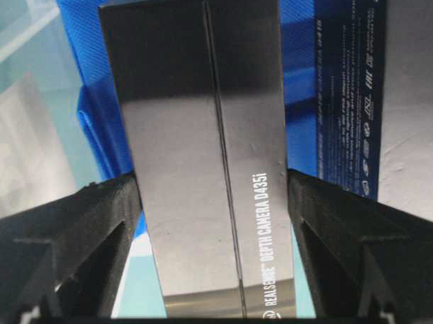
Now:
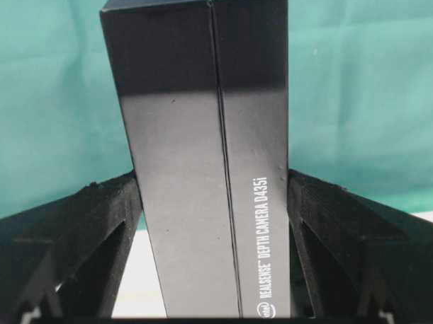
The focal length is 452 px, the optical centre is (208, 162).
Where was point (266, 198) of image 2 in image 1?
moved
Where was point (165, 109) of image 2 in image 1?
moved
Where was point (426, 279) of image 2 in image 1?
on the gripper
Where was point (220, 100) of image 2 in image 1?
moved
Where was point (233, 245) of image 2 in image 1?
moved
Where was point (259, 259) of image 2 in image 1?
moved
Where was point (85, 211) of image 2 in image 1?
on the gripper
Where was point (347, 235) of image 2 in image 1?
on the gripper
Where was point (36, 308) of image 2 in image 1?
on the gripper
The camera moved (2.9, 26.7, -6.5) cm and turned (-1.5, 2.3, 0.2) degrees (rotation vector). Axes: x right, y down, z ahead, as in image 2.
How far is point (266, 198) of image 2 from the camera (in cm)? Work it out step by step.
Match in image 1: it moved, so can't triangulate
Estimated depth: about 15.5 cm
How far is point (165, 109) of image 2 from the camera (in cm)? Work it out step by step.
Match in image 1: it moved, so can't triangulate
Estimated depth: about 13.8 cm
